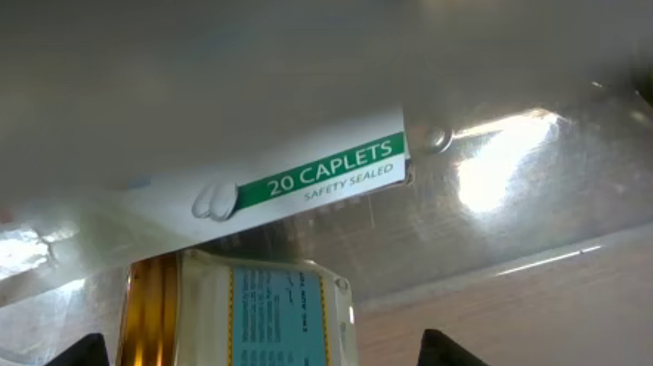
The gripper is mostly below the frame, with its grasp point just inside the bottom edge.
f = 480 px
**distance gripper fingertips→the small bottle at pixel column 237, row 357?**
0.007 m.

